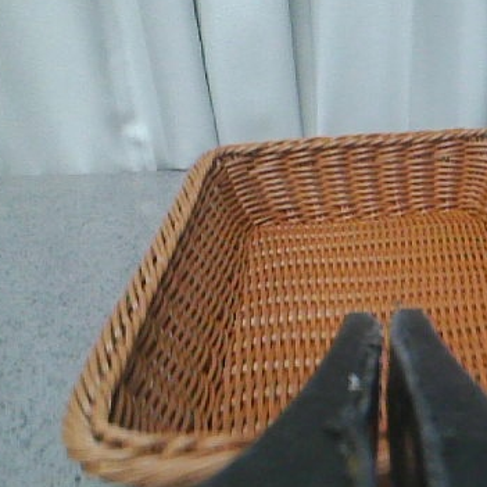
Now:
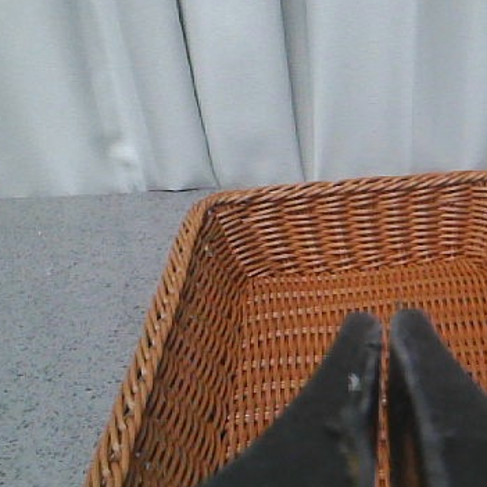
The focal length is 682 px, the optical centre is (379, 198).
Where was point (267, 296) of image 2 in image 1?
[271, 243]
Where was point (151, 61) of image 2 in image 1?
[166, 40]
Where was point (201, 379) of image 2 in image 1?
[210, 284]
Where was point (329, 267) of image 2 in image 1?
[330, 216]
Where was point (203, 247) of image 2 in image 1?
[212, 187]
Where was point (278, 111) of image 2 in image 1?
[283, 91]
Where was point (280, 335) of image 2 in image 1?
[284, 265]
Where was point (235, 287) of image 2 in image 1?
[240, 232]
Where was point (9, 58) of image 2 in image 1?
[32, 38]
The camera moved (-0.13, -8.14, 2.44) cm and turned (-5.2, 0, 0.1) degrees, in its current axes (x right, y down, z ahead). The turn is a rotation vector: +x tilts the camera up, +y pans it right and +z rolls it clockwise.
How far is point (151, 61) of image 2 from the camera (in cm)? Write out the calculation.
In image 1: (166, 40)
Lens distortion: small
Without the rotation = (166, 40) rotated by (5.2, 0, -0.1) degrees = (160, -26)
Parallax in y = -26 − 61 = -87 px
Pixels from centre = -26 − 198 = -224 px
Depth = (focal length × move down − pixels from centre × move ahead) / parallax = (682 × (-8.14) − (-224) × 2.44) / (-87) = (-5551.48 − (-546.56)) / (-87) = -5004.92 / (-87) = 57.5 cm
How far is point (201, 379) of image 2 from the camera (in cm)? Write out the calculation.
In image 1: (210, 284)
Lens distortion: small
Without the rotation = (210, 284) rotated by (5.2, 0, -0.1) degrees = (211, 222)
Parallax in y = 222 − 379 = -157 px
Pixels from centre = 222 − 198 = 24 px
Depth = (focal length × move down − pixels from centre × move ahead) / parallax = (682 × (-8.14) − 24 × 2.44) / (-157) = (-5551.48 − 58.56) / (-157) = -5610.04 / (-157) = 35.7 cm
